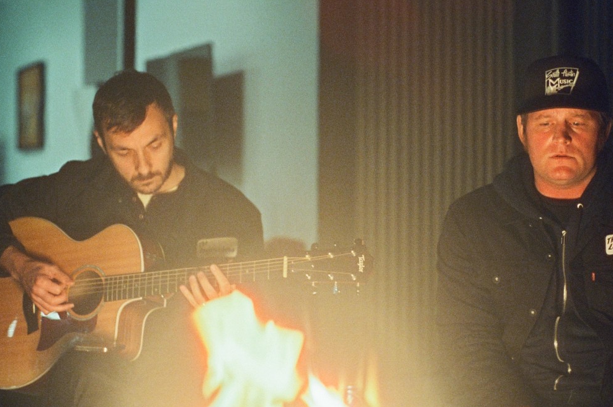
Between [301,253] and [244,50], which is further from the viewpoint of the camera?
[244,50]

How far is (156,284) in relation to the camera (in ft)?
9.29

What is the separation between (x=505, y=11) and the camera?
12.8 ft

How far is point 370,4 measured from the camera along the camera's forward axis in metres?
3.68

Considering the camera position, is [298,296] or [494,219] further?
[298,296]

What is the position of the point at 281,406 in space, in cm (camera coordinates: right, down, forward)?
(-9, 72, 310)

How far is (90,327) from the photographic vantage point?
287 cm

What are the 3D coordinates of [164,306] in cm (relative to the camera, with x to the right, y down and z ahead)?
(-47, 34, 289)

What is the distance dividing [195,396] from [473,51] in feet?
6.39

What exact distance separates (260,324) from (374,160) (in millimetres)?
894

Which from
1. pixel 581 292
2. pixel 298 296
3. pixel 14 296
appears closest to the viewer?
pixel 581 292

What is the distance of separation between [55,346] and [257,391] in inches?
28.2

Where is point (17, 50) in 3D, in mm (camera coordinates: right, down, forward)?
(-3541, -1872, 10918)

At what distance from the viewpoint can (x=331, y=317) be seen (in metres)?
3.66

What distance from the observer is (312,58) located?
365 cm

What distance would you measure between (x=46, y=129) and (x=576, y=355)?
8284mm

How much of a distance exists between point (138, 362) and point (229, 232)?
0.54 meters

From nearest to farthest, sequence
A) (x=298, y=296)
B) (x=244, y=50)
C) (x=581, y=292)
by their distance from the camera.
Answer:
(x=581, y=292), (x=298, y=296), (x=244, y=50)

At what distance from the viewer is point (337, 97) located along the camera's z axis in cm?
363

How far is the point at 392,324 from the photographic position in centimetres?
379

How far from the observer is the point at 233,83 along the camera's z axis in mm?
4367

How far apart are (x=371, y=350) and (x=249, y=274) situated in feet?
3.70

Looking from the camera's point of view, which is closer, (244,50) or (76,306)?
(76,306)
